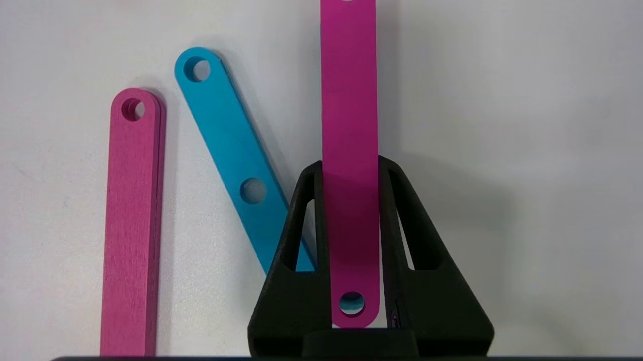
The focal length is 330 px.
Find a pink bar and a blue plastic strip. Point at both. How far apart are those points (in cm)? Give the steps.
Pink bar: at (349, 46), depth ≈ 11.0 cm
Blue plastic strip: at (239, 158), depth ≈ 12.4 cm
Gap in the image plane ≈ 5.5 cm
Depth gap = 12.4 - 11.0 = 1.4 cm
Straight-line distance = √(gap in the image plane² + depth gap²) = √(5.5² + 1.4²) = 5.7 cm
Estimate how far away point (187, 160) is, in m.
0.13
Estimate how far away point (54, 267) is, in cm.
13.3
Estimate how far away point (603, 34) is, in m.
0.13
